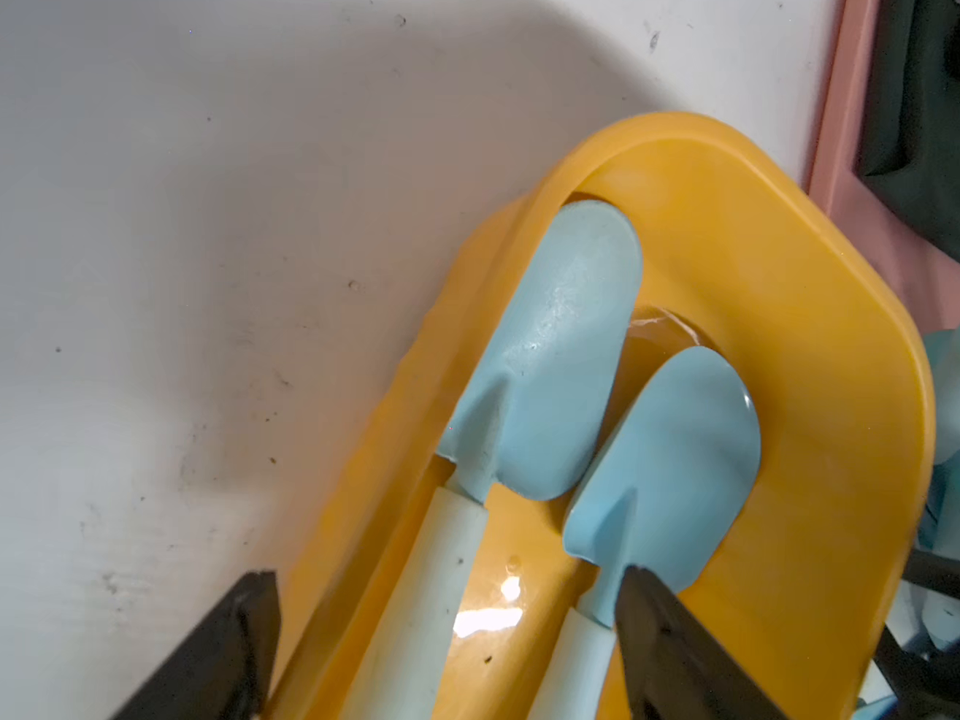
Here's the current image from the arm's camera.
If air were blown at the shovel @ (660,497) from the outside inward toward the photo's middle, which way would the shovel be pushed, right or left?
left
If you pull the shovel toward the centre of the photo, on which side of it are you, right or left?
left
